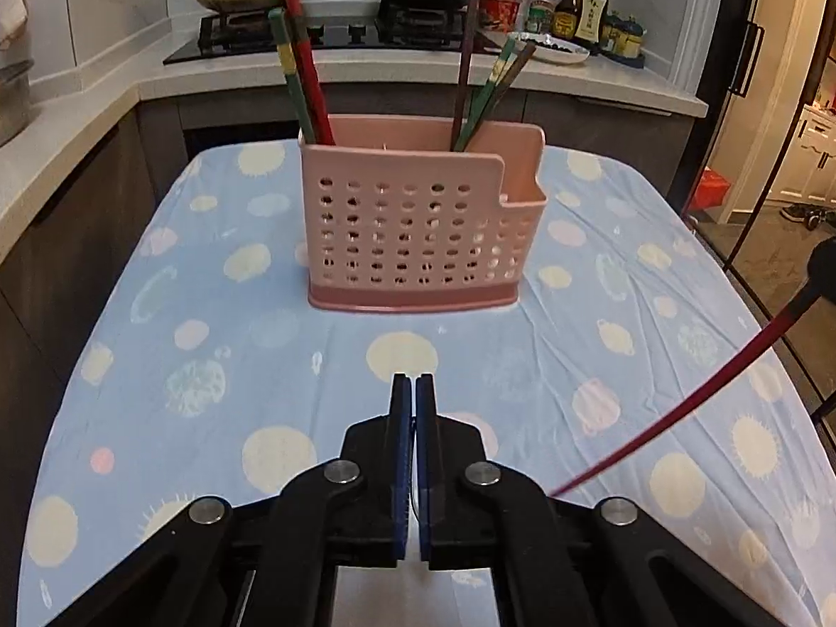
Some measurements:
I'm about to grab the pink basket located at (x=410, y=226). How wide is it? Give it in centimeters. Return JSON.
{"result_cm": 17.6}
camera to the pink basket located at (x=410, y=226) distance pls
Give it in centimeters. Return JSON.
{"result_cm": 31.0}
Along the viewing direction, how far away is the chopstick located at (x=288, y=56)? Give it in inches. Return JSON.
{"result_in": 8.3}
